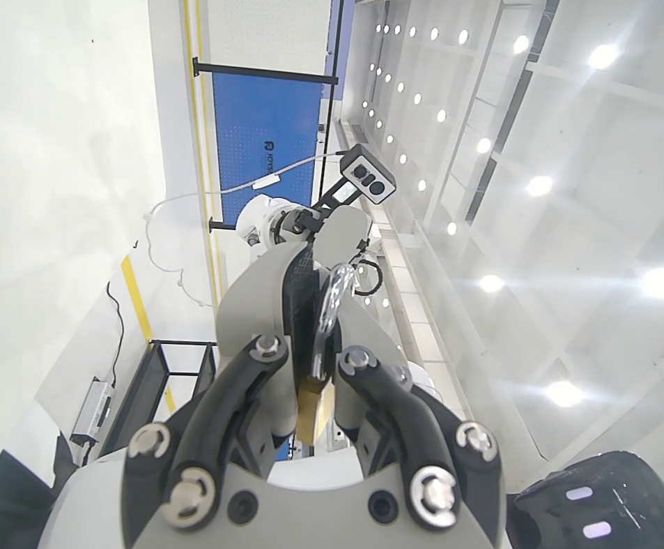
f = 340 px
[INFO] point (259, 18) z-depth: 2.5 m.
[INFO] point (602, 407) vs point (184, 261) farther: Point (602, 407).
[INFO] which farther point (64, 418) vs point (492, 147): Point (492, 147).
